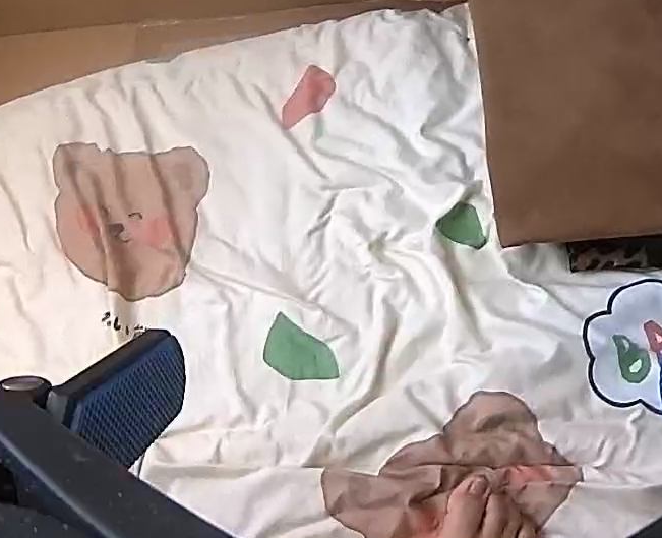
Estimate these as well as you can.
So how far away from us is the spot at pixel (x=569, y=367) in this picture (cm)? No need to be exact.
Answer: Estimated at 66cm.
How far away does the spot at pixel (x=348, y=260) sit from the point where this was shot (cm)? No need to be exact.
Answer: Roughly 73cm.
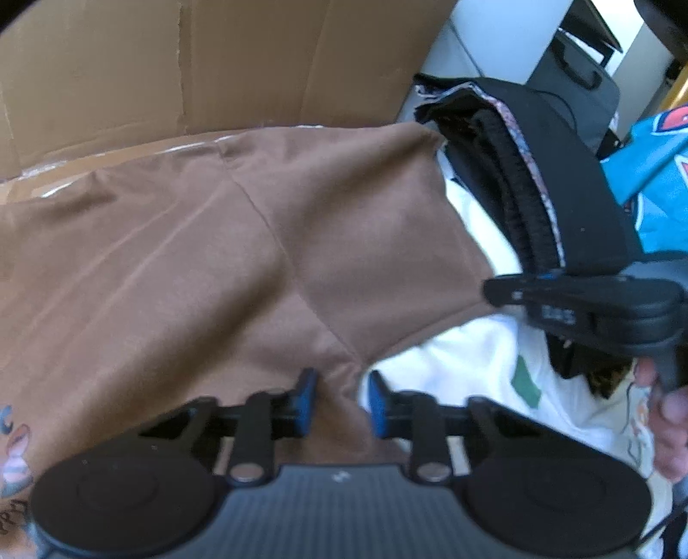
So how far away from us is the spot at pixel (x=75, y=215) in this picture (cm)? No need to be exact.
Answer: Estimated at 16cm.
How far away does the spot at pixel (x=330, y=136) sit from the point where this was shot (cm)? No need to be exact.
Answer: Roughly 23cm.
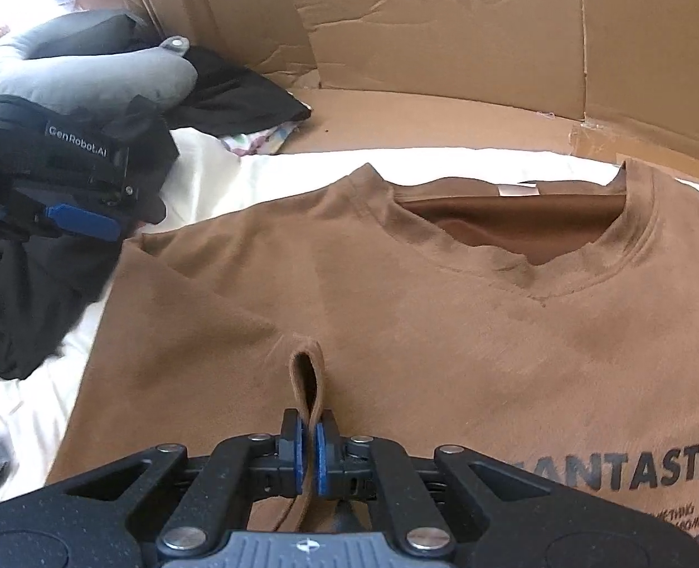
So how far away from us is the spot at pixel (x=613, y=135) in this picture (cm)? No need to be exact.
Answer: Estimated at 30cm.
How far away does the spot at pixel (x=415, y=398) sit from the point where this was shot (cm)? No need to be exact.
Answer: Roughly 18cm.
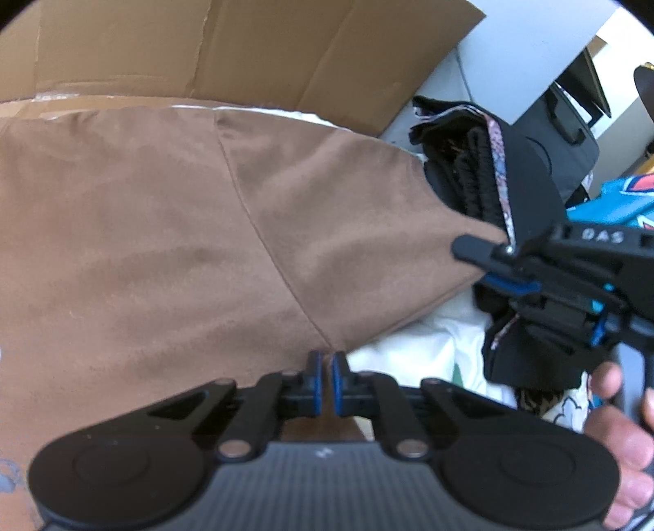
So how far away from us is the spot at pixel (x=272, y=336) in this picture (cm)? No need to be exact.
Answer: Estimated at 15cm.
How far away does the spot at pixel (x=290, y=94) sit from the point where this was shot (cm)? No need to be exact.
Answer: Roughly 28cm.
